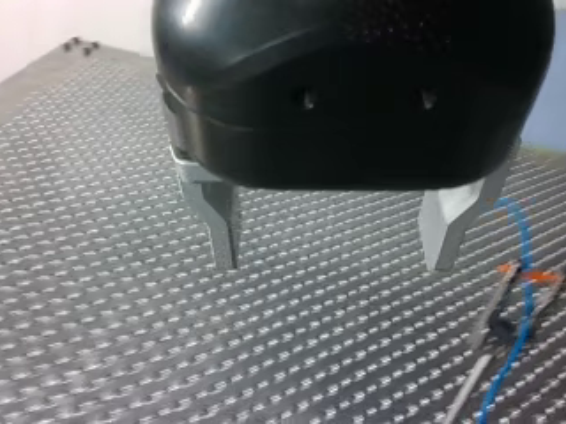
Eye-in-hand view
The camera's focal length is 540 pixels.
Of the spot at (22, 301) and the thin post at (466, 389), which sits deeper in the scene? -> the spot at (22, 301)
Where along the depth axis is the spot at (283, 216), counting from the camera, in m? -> 0.560 metres
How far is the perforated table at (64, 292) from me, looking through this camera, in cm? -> 42.8 centimetres
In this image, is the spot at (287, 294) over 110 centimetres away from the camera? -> no
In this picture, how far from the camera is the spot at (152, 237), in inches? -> 19.6 inches
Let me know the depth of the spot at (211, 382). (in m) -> 0.381 metres
